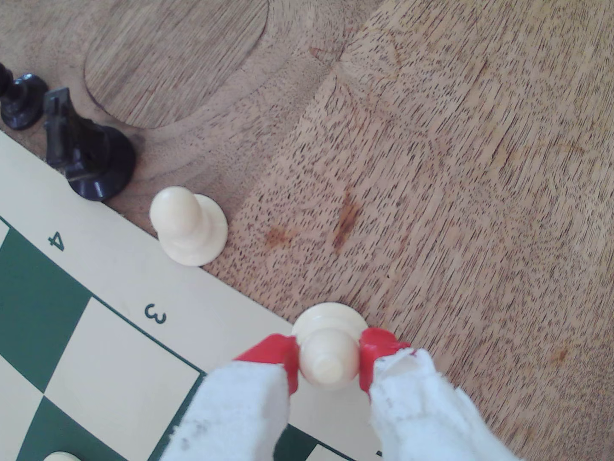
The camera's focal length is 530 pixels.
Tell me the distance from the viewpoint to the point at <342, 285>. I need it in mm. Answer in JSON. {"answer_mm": 138}
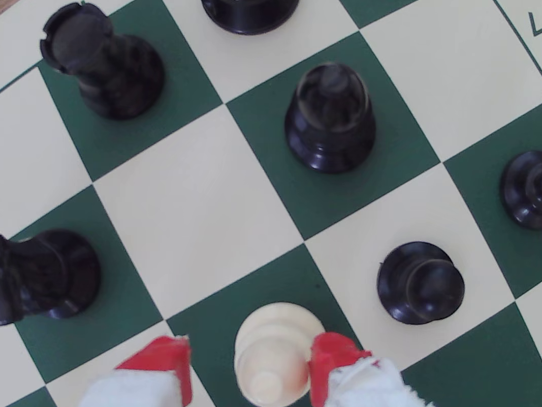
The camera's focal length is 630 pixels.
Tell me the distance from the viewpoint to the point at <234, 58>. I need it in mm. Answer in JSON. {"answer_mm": 146}
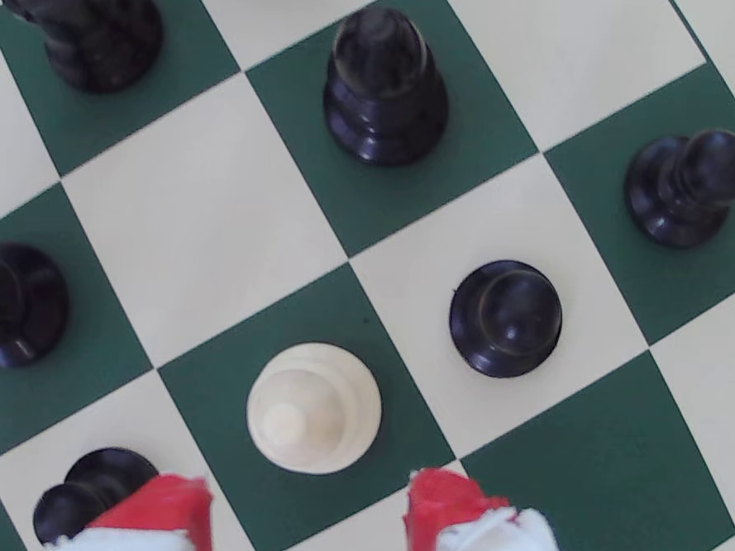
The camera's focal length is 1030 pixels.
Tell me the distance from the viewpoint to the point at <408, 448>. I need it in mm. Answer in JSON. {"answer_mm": 165}
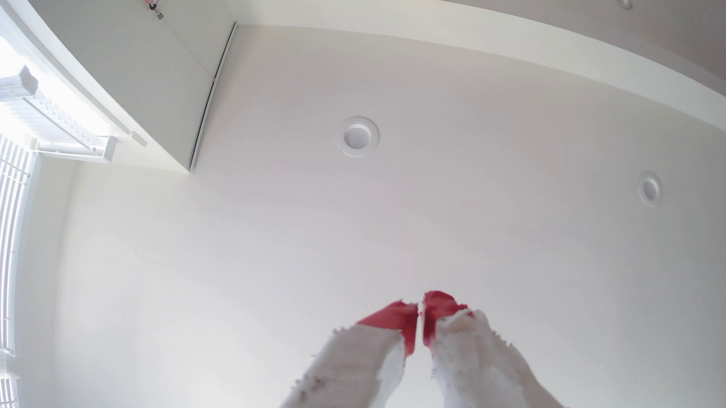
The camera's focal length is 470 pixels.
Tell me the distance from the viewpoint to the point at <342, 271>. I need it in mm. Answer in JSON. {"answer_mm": 407}
